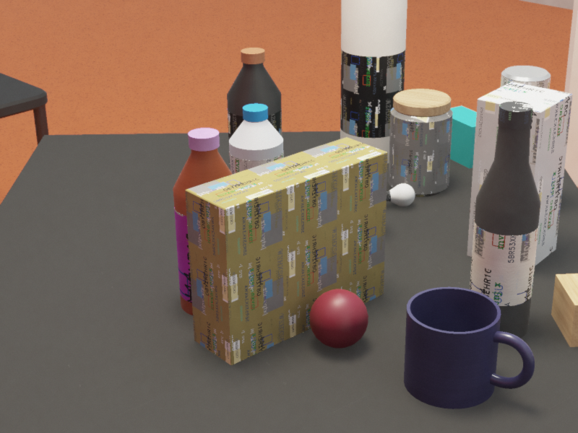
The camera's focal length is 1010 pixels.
### Tell me the distance between the ball at (338, 318) and the spot at pixel (191, 146). A rough figure will do. Reply in plain English.
0.2 meters or so.

### Is the separation between the spot at pixel (552, 241) and the camera under 0.5 meters?
No

### camera to the bottle at (508, 222) distance pls
A rough figure will do. Reply in plain English.
It's about 0.9 meters away.

### depth from camera for the ball at (338, 318)
A rough figure will do. Reply in plain English.
Depth: 1.0 meters.

### Check whether the bulb at (401, 195) lies at a greater depth than the spot at pixel (566, 53).
No

### Looking at this photo, is the spot at pixel (191, 146) farther from the camera than the spot at pixel (225, 156)?
No

### At what distance from the camera does the spot at pixel (389, 72) appear? A rough figure will do. Reply in plain English.
Looks like 1.4 meters.

